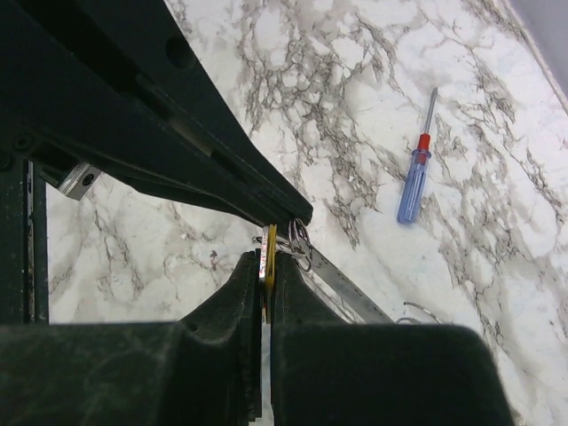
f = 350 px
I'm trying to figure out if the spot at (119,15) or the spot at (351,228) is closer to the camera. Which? the spot at (119,15)
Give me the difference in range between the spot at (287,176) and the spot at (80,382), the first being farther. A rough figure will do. ~42 cm
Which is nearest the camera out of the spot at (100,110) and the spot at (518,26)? the spot at (100,110)
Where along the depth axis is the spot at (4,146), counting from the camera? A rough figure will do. ~10 cm
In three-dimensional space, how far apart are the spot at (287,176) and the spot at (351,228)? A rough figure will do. ~11 cm
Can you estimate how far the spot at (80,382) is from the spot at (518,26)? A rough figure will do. ~66 cm
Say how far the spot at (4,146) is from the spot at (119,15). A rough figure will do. ~5 cm
